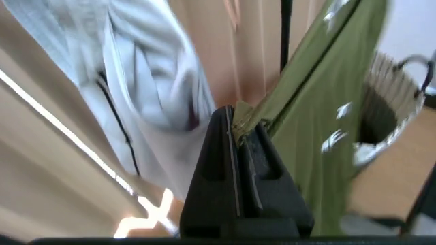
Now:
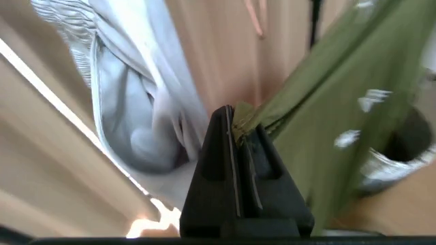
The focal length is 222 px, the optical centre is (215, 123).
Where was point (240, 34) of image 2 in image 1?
[217, 31]
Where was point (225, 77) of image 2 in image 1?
[206, 74]
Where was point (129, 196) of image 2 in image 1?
[116, 196]
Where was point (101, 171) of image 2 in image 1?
[86, 173]
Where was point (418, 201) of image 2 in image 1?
[388, 181]
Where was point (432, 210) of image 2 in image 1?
[399, 188]
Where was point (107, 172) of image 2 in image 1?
[92, 173]
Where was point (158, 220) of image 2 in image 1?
[145, 219]
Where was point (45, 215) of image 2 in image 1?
[28, 221]
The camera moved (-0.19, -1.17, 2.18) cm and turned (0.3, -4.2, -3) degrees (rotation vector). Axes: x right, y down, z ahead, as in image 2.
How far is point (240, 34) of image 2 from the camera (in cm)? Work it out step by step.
Match in image 1: (217, 31)
Lens distortion: small
Corrected for the turn = (217, 31) rotated by (-0.3, 4.2, 3) degrees = (238, 33)
Disparity in x = 238 - 240 = -2 px, too small to triangulate
Depth ~ 64.1 cm
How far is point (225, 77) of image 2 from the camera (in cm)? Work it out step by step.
Match in image 1: (206, 74)
Lens distortion: small
Corrected for the turn = (206, 74) rotated by (-0.3, 4.2, 3) degrees = (225, 75)
Disparity in y = 75 - 77 = -2 px, too small to triangulate
Depth ~ 70.8 cm
